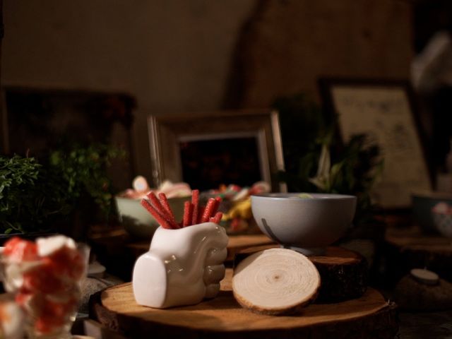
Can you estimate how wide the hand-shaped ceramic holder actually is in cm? 10.2
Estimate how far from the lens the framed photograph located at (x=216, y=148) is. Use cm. 132.0
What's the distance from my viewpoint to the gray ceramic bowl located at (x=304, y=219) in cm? 95.2
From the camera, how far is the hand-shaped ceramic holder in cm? 88.9
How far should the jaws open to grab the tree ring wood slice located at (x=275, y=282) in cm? 10.7
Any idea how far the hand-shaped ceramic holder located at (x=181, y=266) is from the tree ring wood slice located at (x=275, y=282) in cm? 11.8
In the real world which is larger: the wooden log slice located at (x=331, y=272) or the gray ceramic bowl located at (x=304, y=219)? wooden log slice
